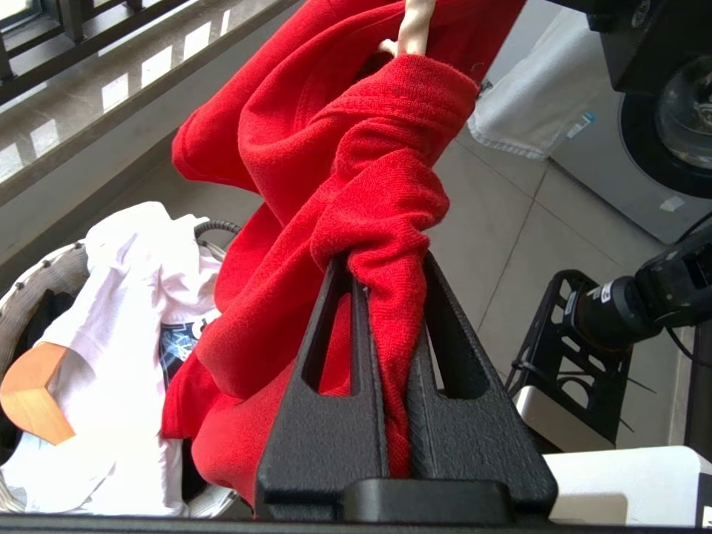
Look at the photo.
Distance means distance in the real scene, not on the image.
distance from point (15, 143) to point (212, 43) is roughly 41.3 cm
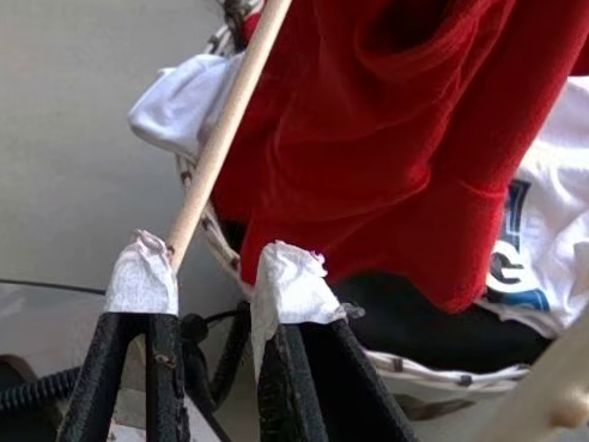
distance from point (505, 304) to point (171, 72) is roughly 29.3 cm
